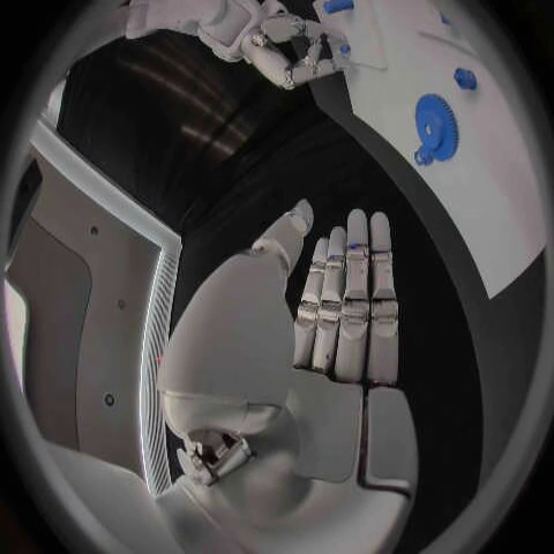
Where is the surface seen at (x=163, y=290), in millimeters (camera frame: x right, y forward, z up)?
(-1175, 1302, -103)

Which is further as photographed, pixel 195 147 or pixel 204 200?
pixel 204 200

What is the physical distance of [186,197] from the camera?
129.7 centimetres

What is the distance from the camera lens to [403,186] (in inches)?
8.90

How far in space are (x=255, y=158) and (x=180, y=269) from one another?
3.848 ft

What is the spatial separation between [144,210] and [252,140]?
1.23 metres

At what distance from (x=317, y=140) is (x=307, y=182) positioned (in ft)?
1.09

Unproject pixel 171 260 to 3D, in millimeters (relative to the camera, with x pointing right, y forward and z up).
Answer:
(-1180, 1441, 151)

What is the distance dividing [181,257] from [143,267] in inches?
17.22

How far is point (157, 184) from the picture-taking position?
3.494ft

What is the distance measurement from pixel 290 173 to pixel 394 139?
0.84 metres

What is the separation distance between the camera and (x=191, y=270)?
1.32 m

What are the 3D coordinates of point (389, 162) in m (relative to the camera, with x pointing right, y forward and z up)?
(0.224, 0.236, 0.189)

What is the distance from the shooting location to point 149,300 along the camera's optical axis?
117.1 centimetres

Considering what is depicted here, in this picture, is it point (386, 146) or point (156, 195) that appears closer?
point (386, 146)

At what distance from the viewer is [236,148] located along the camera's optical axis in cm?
105.2

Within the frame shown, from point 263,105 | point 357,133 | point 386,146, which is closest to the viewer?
point 386,146

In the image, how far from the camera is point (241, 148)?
1.06 m

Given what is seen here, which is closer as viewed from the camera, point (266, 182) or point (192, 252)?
point (266, 182)

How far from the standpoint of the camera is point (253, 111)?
0.85m

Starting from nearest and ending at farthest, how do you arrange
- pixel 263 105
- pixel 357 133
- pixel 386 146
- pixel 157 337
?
pixel 386 146, pixel 357 133, pixel 263 105, pixel 157 337

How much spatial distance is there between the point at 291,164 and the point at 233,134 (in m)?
0.50

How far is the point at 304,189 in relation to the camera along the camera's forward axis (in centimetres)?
83.8
